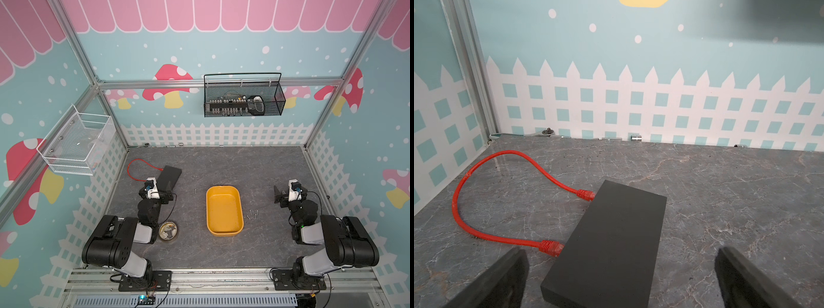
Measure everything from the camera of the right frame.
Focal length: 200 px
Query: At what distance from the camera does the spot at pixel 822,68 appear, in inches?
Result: It's roughly 17.5 in from the lens.
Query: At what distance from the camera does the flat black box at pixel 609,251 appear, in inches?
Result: It's roughly 8.6 in from the lens.
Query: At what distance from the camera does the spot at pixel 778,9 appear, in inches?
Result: It's roughly 15.4 in from the lens.
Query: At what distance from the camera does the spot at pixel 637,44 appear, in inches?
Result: It's roughly 16.4 in from the lens.
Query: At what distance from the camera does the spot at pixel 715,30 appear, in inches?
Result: It's roughly 16.0 in from the lens.
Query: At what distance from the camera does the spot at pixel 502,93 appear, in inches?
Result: It's roughly 18.1 in from the lens.
